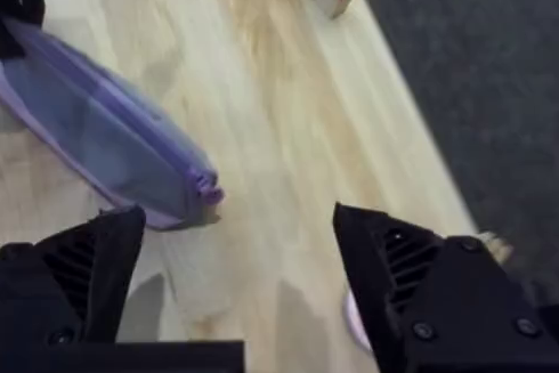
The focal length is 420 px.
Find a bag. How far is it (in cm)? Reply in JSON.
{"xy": [116, 139], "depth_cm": 29.6}
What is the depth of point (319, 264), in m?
0.384
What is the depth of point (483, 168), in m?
1.572
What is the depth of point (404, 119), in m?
0.468
